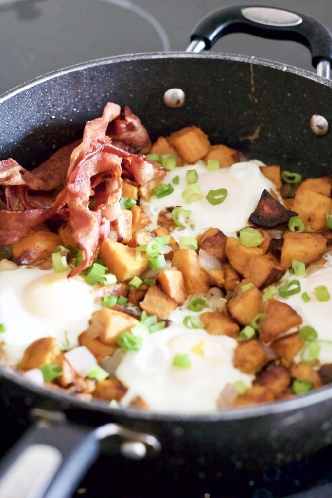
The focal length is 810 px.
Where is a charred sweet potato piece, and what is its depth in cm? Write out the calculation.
Location: (270, 211)
Edges: (254, 210), (296, 214)
Apparent span = sqrt((296 - 254)**2 + (214 - 210)**2) = 42 px
True span ~ 2.9 cm
Distance = focal length * true span / apparent span = 810 * 2.9 / 42 = 55.9 cm
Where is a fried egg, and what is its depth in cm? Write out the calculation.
Location: (204, 211)
Edges: (148, 213), (273, 184)
Apparent span = sqrt((273 - 148)**2 + (213 - 184)**2) = 128 px
True span ~ 9.3 cm
Distance = focal length * true span / apparent span = 810 * 9.3 / 128 = 58.9 cm
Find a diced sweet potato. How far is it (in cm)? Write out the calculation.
Location: (109, 325)
Edges: (86, 330), (136, 319)
Apparent span = sqrt((136 - 86)**2 + (330 - 319)**2) = 51 px
True span ~ 3.1 cm
Distance = focal length * true span / apparent span = 810 * 3.1 / 51 = 49.2 cm
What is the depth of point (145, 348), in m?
0.49
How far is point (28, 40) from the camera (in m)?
0.72
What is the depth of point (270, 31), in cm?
60.1
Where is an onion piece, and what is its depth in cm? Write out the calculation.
Location: (80, 360)
Edges: (70, 349), (90, 369)
Apparent span = sqrt((90 - 70)**2 + (369 - 349)**2) = 28 px
True span ~ 1.7 cm
Distance = focal length * true span / apparent span = 810 * 1.7 / 28 = 49.2 cm
